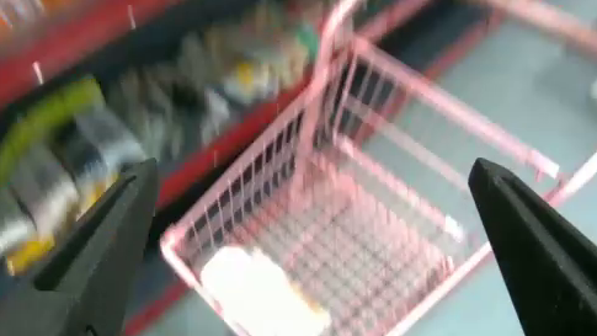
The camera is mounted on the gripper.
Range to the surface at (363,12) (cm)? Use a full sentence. The camera sees the surface at (363,12) at a depth of 109.8 centimeters.
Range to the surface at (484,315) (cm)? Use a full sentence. The camera sees the surface at (484,315) at a depth of 119.2 centimeters.
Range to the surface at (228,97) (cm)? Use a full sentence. The camera sees the surface at (228,97) at a depth of 96.9 centimeters.
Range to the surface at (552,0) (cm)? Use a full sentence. The camera sees the surface at (552,0) at a depth of 187.7 centimeters.
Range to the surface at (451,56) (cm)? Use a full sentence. The camera sees the surface at (451,56) at a depth of 156.4 centimeters.
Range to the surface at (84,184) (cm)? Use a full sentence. The camera sees the surface at (84,184) at a depth of 80.5 centimeters.
